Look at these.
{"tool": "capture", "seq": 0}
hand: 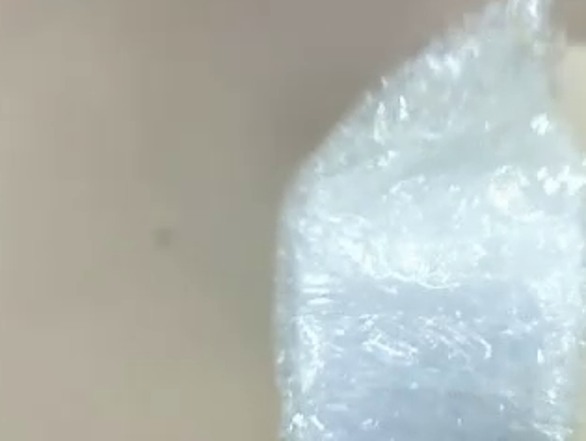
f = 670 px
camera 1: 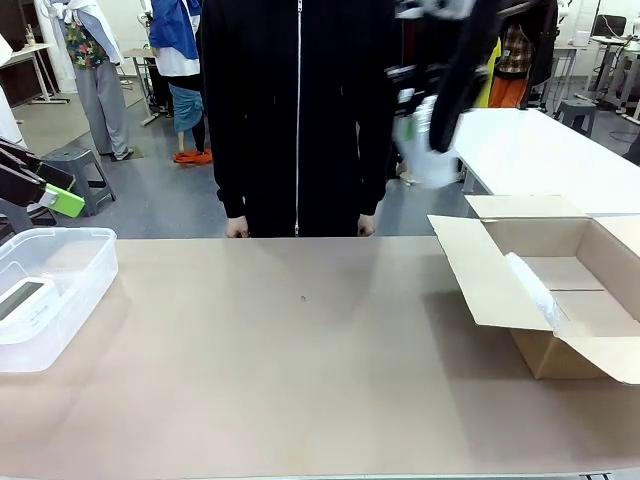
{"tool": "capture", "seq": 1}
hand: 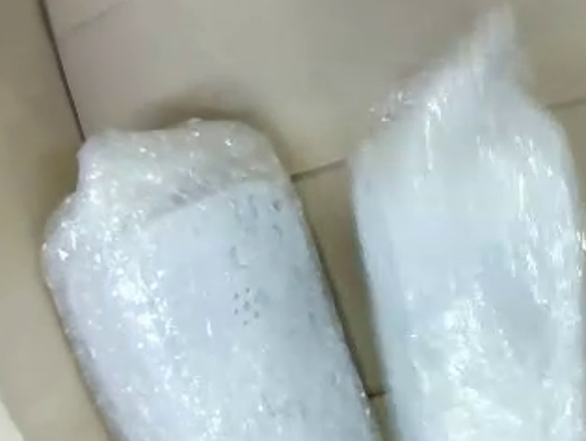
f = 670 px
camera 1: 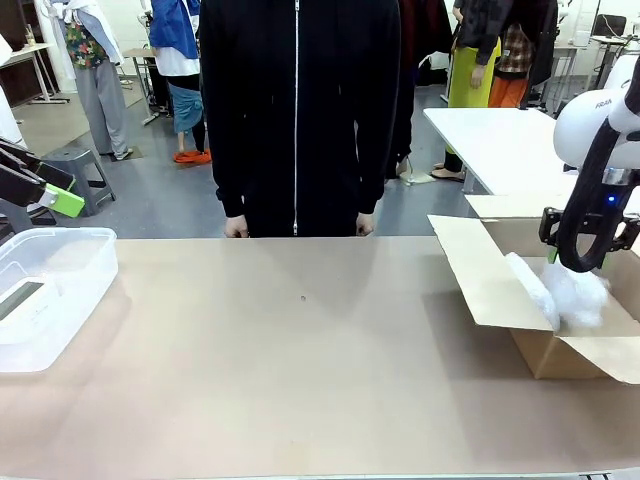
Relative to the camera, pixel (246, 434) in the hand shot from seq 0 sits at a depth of 53.0 centimetres.
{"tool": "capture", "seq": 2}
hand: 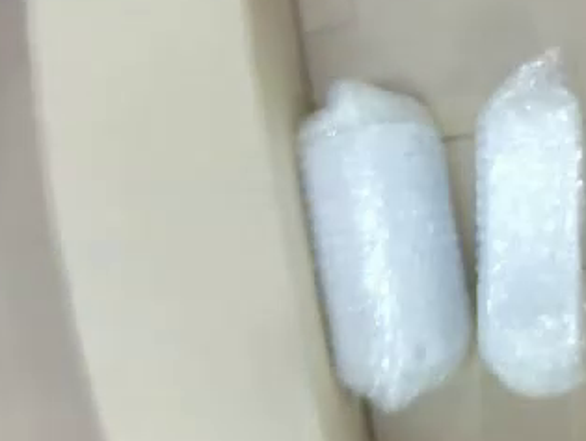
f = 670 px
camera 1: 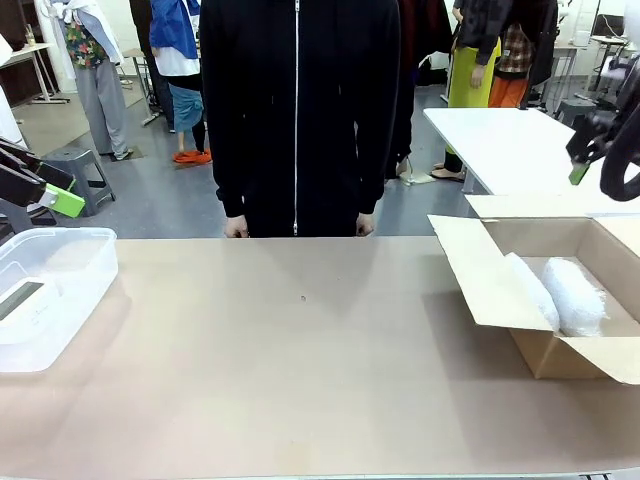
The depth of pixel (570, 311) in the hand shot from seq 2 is 32.1 centimetres.
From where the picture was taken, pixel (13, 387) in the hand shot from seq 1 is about 17.9 centimetres away.
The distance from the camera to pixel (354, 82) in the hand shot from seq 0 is 50.5 centimetres.
